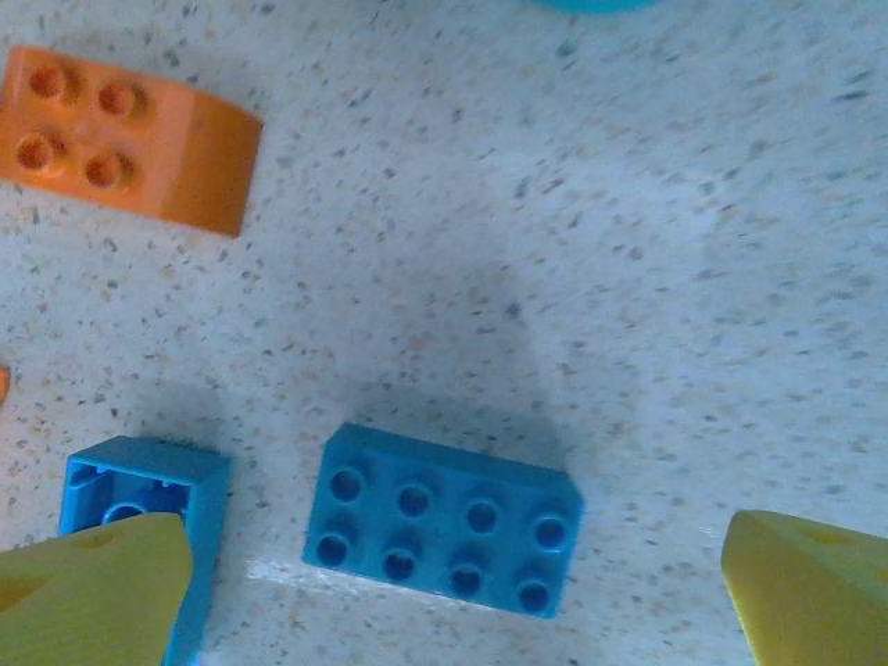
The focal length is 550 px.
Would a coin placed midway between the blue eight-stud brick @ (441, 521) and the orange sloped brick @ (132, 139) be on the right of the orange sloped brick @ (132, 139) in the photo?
yes
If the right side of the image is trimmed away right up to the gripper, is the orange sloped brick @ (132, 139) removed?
no
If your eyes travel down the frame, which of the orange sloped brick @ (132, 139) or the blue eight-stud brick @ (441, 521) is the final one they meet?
the blue eight-stud brick
